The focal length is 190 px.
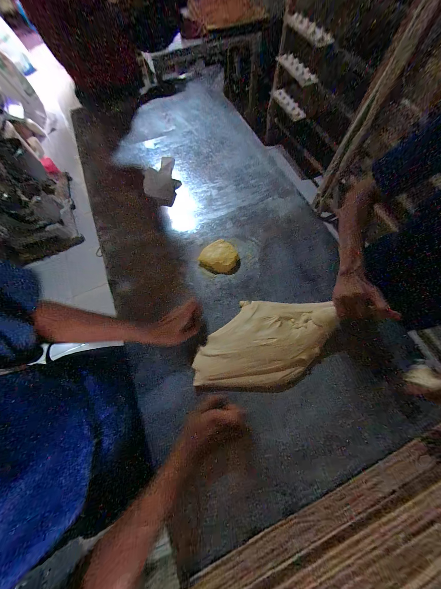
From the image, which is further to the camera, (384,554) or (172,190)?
(172,190)

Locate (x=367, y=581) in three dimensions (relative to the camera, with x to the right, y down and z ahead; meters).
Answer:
(0.178, 0.348, 0.235)

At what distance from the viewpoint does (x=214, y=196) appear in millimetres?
621

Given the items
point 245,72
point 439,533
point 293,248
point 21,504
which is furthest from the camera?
point 245,72

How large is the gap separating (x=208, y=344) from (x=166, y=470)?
0.788ft

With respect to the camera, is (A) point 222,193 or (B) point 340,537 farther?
(A) point 222,193

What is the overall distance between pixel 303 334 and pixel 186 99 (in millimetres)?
980

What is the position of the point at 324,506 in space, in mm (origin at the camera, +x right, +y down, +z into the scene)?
(182, 372, 339)

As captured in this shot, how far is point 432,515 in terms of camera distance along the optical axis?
10.48 inches

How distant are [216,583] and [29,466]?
348mm

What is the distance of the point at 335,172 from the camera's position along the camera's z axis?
0.51m

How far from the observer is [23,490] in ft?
0.98

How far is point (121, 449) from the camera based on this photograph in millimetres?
365

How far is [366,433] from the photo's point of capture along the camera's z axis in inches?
14.71

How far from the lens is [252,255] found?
0.54 meters

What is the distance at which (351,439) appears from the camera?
0.38 meters

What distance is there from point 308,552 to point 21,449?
47.8 cm

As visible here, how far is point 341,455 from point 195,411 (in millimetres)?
298

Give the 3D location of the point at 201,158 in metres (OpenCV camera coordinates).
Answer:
(-0.067, -0.484, 0.690)

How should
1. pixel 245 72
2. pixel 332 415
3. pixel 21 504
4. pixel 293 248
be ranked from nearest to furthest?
pixel 21 504 → pixel 332 415 → pixel 293 248 → pixel 245 72

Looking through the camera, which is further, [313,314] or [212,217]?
[212,217]

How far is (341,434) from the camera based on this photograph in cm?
38.7

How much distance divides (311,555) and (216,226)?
26.50 inches
